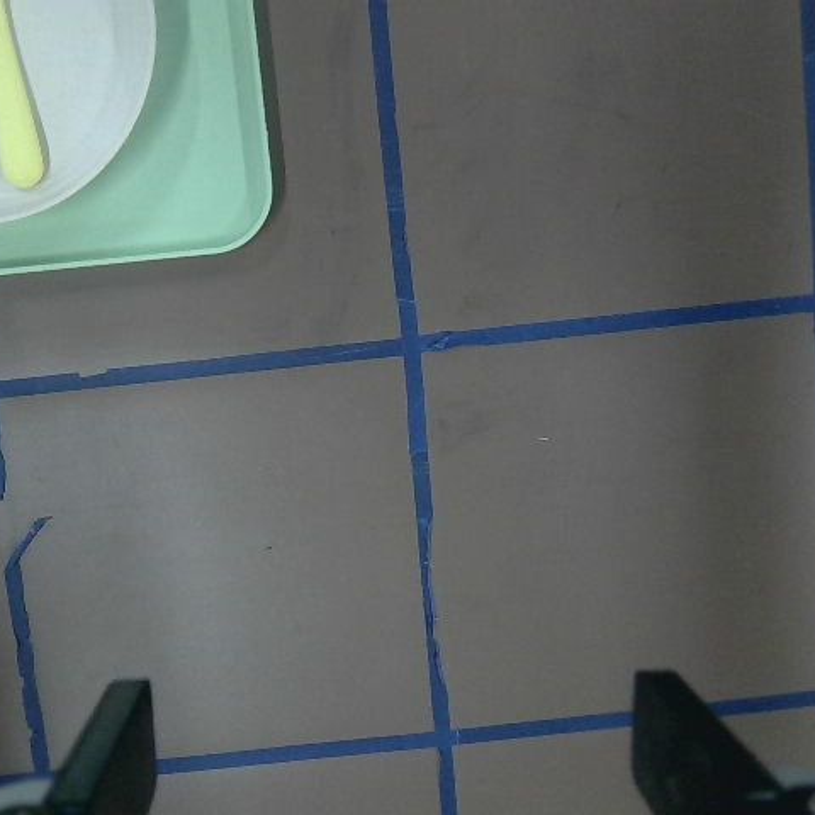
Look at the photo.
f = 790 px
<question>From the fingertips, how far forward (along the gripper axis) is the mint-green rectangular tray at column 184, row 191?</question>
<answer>291 mm</answer>
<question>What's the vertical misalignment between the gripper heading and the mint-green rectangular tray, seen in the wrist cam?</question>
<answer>up: 149 mm</answer>
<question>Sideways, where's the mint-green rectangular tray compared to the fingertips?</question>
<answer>left: 95 mm</answer>
